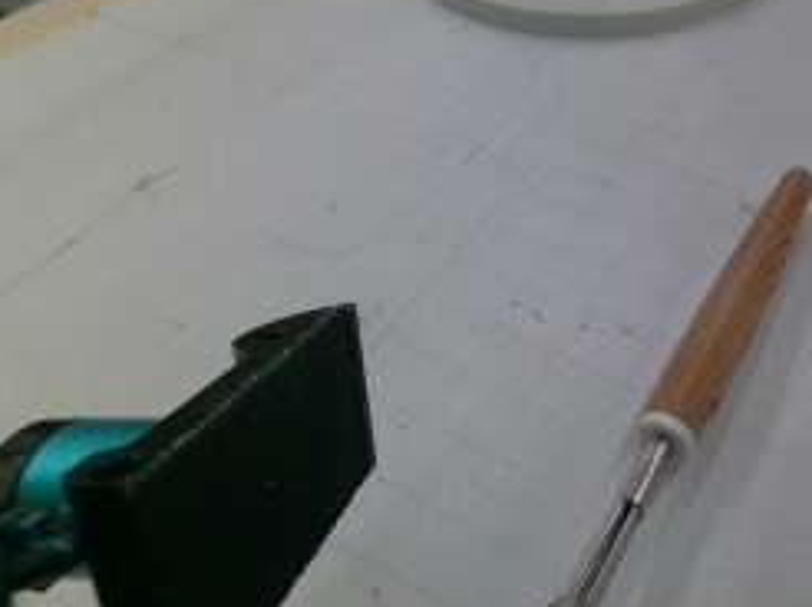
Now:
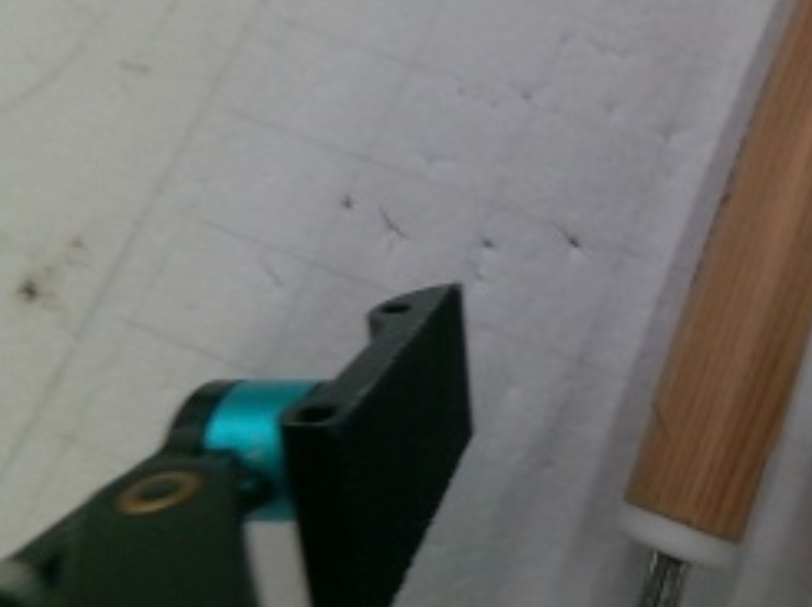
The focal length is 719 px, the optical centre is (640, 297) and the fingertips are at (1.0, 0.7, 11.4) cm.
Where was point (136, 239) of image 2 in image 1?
[409, 308]
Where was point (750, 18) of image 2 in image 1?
[728, 244]
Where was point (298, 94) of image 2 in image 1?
[498, 256]
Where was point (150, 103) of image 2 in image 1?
[425, 254]
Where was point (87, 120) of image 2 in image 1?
[395, 257]
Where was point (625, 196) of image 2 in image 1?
[656, 314]
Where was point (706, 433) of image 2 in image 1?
[684, 377]
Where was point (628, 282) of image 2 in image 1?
[654, 351]
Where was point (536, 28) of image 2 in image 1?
[619, 240]
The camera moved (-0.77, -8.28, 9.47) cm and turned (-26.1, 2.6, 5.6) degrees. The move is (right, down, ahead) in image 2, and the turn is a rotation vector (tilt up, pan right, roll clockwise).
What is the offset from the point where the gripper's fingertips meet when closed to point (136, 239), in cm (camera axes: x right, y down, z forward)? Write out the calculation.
Same point in image 1: (409, 308)
Lens distortion: small
With the camera's turn undone = (409, 308) rotated by (26.1, -2.6, -5.6) degrees = (332, -15)
Disparity in y = -15 − 239 = -254 px
Pixels from centre = -15 − 297 = -312 px
Depth = (focal length × move down − pixels from centre × move ahead) / disparity = (719 × (-8.28) − (-312) × 9.47) / (-254) = (-5953.32 − (-2954.64)) / (-254) = -2998.68 / (-254) = 11.8 cm
Right of the camera = (x − centre x) × depth / focal length = (136 − 640) × 11.8 / 719 = -8.3 cm
Down from the camera = (y − centre y) × depth / focal length = (239 − 297) × 11.8 / 719 = -1.0 cm
Offset = (right, down, depth) − fingertips = (-8.3, -1.0, 11.8) − (1.0, 0.7, 11.4) = (-9.3, -1.7, 0.4) cm
Between the fingers? no
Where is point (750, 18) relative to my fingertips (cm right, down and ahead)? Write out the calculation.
Same point in image 1: (728, 244)
Lens distortion: small
With the camera's turn undone = (728, 244) rotated by (26.1, -2.6, -5.6) degrees = (681, -130)
Disparity in y = -130 − 18 = -148 px
Pixels from centre = -130 − 297 = -427 px
Depth = (focal length × move down − pixels from centre × move ahead) / disparity = (719 × (-8.28) − (-427) × 9.47) / (-148) = (-5953.32 − (-4043.69)) / (-148) = -1909.63 / (-148) = 12.9 cm
Right of the camera = (x − centre x) × depth / focal length = (750 − 640) × 12.9 / 719 = 2.0 cm
Down from the camera = (y − centre y) × depth / focal length = (18 − 297) × 12.9 / 719 = -5.0 cm
Offset = (right, down, depth) − fingertips = (2.0, -5.0, 12.9) − (1.0, 0.7, 11.4) = (1.0, -5.7, 1.5) cm
Between the fingers? no
